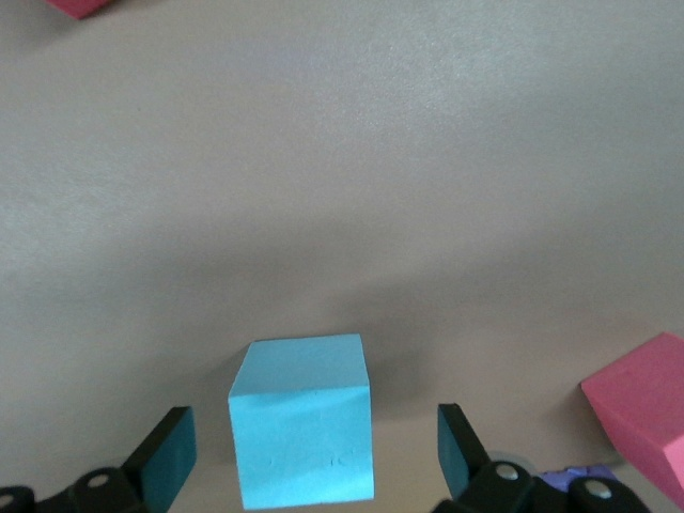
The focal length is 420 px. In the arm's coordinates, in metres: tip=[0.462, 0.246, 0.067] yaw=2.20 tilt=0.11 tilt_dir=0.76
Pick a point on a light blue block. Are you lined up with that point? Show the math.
Light blue block: pixel (301, 422)
Going straight down, the gripper lands at: (318, 387)
Offset right in the image ≈ -0.007 m
Offset up in the image ≈ -0.013 m
Image right, in the arm's axes = (cos(yaw), sin(yaw)) = (cos(2.20), sin(2.20)) = (-0.589, 0.808)
Image up, in the arm's axes = (-sin(yaw), cos(yaw)) = (-0.808, -0.589)
Move = offset right × image right + offset up × image up = -0.007 × (-0.589, 0.808) + (-0.013) × (-0.808, -0.589) = (0.015, 0.002) m
Target = tip + move = (0.462, 0.246) + (0.015, 0.002) = (0.477, 0.248) m
Distance to move = √(0.015² + 0.002²) = 0.015 m
Lined up (within 0.02 m)? 0.015 < 0.02, so yes
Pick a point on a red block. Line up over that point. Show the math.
Red block: pixel (641, 410)
Going straight down, the gripper lands at: (318, 387)
Offset right in the image ≈ 0.165 m
Offset up in the image ≈ -0.031 m
Image right, in the arm's axes = (cos(yaw), sin(yaw)) = (cos(2.20), sin(2.20)) = (-0.589, 0.808)
Image up, in the arm's axes = (-sin(yaw), cos(yaw)) = (-0.808, -0.589)
Move = offset right × image right + offset up × image up = 0.165 × (-0.589, 0.808) + (-0.031) × (-0.808, -0.589) = (-0.072, 0.152) m
Target = tip + move = (0.462, 0.246) + (-0.072, 0.152) = (0.390, 0.398) m
Distance to move = √((-0.072)² + 0.152²) = 0.168 m
Lined up to begin with (within 0.02 m)? 0.168 ≥ 0.02, so no
